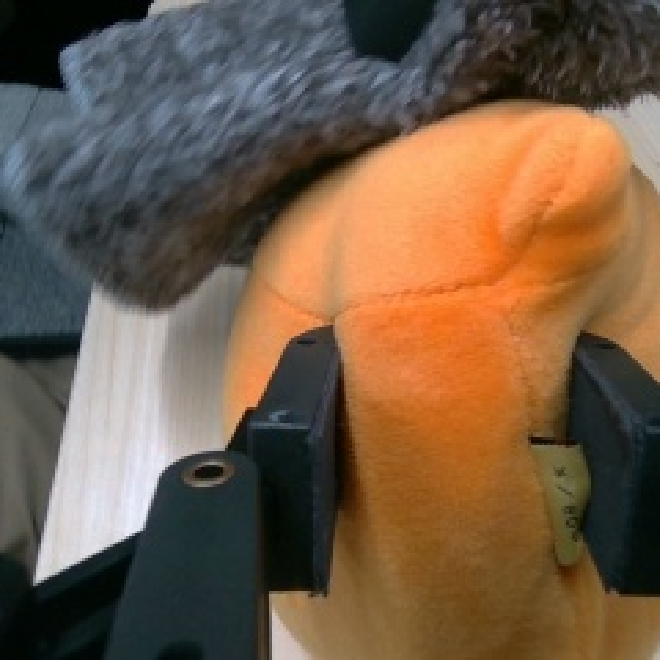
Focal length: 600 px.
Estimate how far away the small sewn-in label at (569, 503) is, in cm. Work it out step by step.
True size ≈ 1.8 cm
Edges: (555, 437), (582, 558)
Size in the image = √((582 − 555)² + (558 − 437)²) = 124 px
Depth = focal length × true size / size in the image = 600 × 1.8 / 124 = 8.7 cm
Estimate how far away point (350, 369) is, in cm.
8.8
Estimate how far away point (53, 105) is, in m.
1.453
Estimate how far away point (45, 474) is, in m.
0.277
